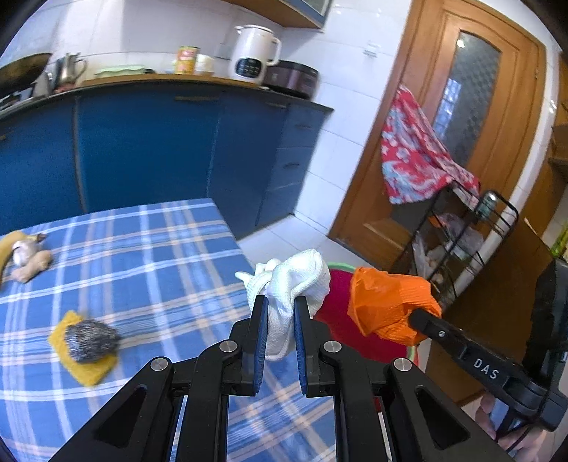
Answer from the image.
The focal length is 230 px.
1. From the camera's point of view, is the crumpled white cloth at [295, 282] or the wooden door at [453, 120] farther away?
the wooden door
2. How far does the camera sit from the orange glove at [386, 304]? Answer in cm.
18.2 cm
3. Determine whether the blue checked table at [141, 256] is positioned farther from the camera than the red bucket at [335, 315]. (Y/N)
N
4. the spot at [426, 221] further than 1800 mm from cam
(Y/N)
N
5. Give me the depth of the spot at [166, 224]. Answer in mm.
361 mm
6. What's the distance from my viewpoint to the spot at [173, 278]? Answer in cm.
27.4 cm
